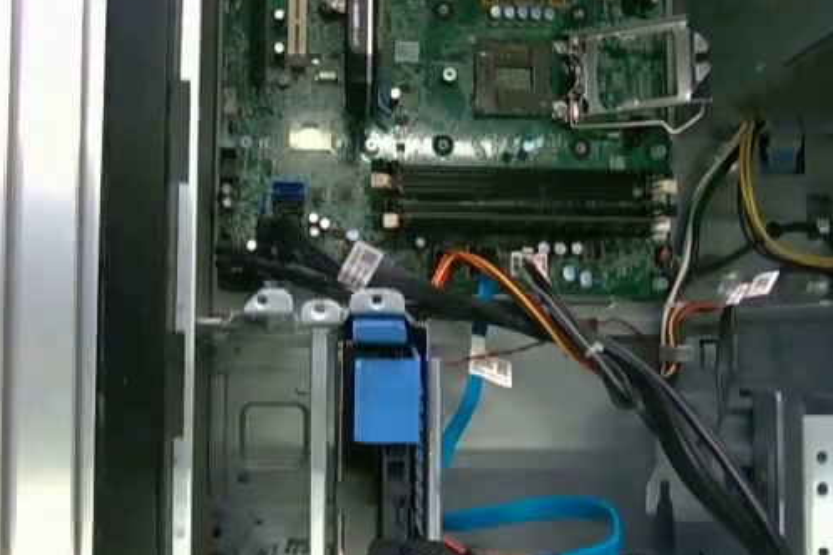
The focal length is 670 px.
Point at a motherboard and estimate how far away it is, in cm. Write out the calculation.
Position in the image: (449, 74)
Edge pixels: (222, 90), (685, 103)
Size in pixels = √((685 - 222)² + (103 - 90)²) = 463 px
True size ≈ 24.0 cm
Depth = focal length · true size / size in pixels = 670 · 24.0 / 463 = 34.7 cm
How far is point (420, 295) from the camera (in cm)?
28.7
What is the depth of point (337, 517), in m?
0.211
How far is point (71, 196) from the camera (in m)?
0.366
